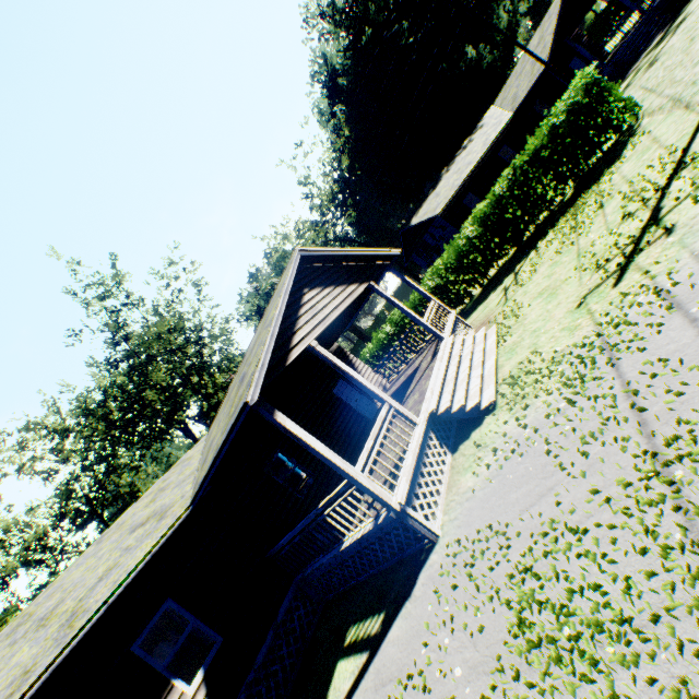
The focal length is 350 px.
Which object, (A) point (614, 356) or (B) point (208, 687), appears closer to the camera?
(A) point (614, 356)

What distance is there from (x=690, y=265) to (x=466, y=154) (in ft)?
96.6

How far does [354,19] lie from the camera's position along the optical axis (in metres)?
40.8

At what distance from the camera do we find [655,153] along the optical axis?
969 cm

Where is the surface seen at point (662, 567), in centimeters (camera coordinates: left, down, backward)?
(-287, 200, -321)

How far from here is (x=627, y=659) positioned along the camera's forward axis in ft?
9.68

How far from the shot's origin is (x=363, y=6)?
3706cm

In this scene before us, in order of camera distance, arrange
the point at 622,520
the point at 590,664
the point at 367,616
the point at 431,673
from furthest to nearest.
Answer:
the point at 367,616 → the point at 431,673 → the point at 622,520 → the point at 590,664

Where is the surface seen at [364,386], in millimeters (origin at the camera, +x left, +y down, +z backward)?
(-371, 922, -8805)

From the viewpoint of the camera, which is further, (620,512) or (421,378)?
(421,378)

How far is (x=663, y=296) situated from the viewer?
18.5 ft

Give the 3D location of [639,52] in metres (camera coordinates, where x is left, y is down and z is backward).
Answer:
(-18.46, -18.88, -22.25)

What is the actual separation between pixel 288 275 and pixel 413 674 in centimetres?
830

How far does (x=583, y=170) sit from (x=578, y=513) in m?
14.8

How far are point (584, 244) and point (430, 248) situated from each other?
23.8 meters

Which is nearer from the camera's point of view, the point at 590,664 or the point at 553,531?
the point at 590,664

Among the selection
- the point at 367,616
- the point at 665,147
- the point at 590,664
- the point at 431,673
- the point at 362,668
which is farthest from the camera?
the point at 665,147

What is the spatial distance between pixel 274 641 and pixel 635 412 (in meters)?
9.32

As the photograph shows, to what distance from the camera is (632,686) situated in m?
2.88

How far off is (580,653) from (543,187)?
16.3 m

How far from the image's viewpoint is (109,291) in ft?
103

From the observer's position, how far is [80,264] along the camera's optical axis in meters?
32.8

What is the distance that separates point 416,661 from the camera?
17.0ft
